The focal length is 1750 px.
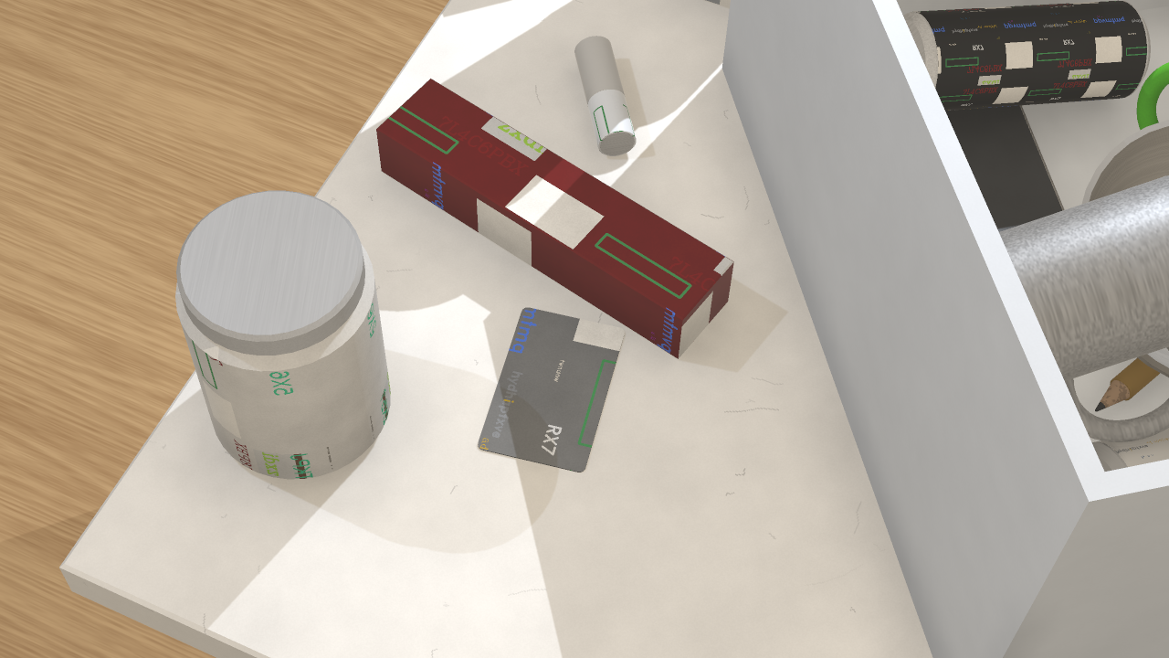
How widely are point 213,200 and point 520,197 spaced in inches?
34.08

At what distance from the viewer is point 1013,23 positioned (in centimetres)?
92.0

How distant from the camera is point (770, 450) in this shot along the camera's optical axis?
854mm

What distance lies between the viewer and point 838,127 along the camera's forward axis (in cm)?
79.4

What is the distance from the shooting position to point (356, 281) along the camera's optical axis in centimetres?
75.6

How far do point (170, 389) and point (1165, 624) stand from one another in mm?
1053

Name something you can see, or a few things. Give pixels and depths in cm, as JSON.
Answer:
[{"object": "card", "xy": [552, 389], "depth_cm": 86.9}, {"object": "can", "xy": [1032, 53], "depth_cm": 91.9}]

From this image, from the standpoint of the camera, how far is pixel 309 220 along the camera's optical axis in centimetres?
77.2

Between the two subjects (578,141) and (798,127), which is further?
(578,141)

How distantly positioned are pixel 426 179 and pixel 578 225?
91 millimetres

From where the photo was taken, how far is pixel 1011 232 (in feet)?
2.50

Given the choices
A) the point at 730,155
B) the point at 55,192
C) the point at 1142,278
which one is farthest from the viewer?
the point at 55,192

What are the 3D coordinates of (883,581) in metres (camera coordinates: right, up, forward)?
(0.139, -0.118, 0.816)

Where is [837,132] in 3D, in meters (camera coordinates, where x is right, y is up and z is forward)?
(0.115, 0.089, 0.796)

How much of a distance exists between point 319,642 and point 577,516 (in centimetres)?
13.4

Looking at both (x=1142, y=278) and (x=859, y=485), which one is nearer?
(x=1142, y=278)

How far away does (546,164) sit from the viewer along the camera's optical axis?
2.959ft

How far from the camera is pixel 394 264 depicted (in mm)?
910
